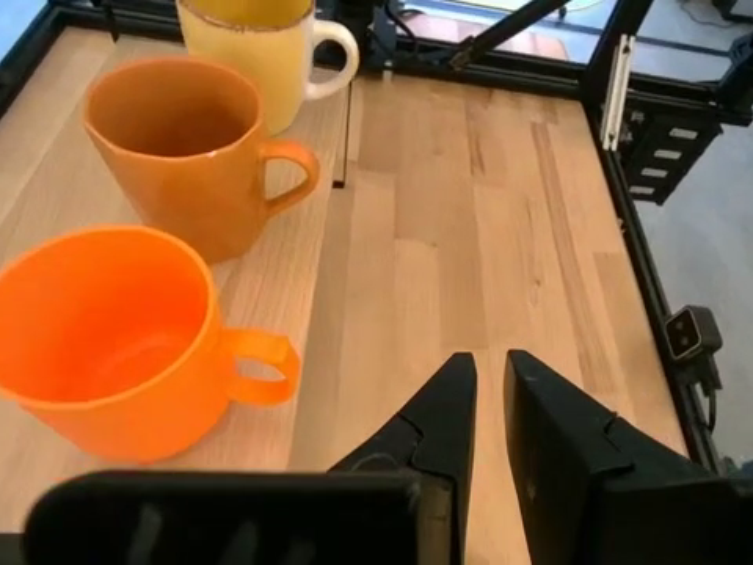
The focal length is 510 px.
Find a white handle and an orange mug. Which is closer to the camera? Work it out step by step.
White handle: at (330, 32), depth ≈ 39.4 cm
Orange mug: at (102, 344), depth ≈ 25.4 cm
Depths: 25.4 < 39.4
Closer: orange mug
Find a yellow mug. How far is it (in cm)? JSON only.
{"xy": [259, 36], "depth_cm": 32.3}
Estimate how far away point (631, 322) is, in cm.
56.6
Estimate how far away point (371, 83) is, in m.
0.730
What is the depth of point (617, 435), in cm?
6.9
